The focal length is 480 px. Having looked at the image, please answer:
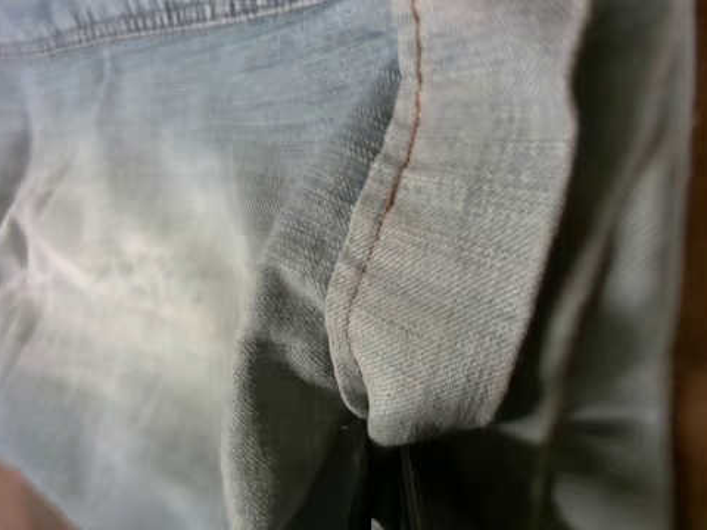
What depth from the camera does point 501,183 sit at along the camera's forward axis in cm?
9.0

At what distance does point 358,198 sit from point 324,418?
0.055 meters

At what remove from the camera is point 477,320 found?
9.2cm

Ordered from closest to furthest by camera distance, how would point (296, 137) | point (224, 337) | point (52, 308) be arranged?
point (296, 137)
point (224, 337)
point (52, 308)

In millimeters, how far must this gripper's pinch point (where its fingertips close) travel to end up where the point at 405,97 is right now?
72

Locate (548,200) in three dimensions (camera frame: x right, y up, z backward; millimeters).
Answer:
(36, 12, -85)

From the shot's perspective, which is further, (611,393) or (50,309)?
(50,309)

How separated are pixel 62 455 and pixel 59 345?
0.045 m

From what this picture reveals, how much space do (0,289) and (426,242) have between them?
0.230m

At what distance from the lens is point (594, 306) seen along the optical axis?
3.30 inches

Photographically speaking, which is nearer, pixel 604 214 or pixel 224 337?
pixel 604 214

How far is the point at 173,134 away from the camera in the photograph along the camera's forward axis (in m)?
0.165

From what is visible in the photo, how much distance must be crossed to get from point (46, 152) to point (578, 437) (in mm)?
232

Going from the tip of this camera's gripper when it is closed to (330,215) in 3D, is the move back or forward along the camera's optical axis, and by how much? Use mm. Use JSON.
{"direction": "forward", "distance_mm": 21}

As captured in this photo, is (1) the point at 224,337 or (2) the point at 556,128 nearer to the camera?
(2) the point at 556,128

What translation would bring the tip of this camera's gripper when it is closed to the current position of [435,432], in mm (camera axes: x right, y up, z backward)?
(9, 0, -2)

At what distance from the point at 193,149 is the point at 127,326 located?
75 mm

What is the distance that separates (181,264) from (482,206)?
0.371ft

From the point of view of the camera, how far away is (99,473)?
190mm

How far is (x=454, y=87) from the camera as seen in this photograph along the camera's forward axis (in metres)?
0.097

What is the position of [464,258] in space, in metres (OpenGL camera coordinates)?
(0.022, 0.001, -0.093)

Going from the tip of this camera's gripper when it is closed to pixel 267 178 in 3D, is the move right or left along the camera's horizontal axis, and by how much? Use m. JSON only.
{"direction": "left", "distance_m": 0.032}

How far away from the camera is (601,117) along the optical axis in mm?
81

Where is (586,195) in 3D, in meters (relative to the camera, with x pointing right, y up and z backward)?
(0.042, 0.013, -0.083)

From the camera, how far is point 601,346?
84 mm

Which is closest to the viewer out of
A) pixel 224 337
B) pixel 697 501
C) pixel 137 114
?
pixel 697 501

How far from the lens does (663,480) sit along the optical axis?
81 mm
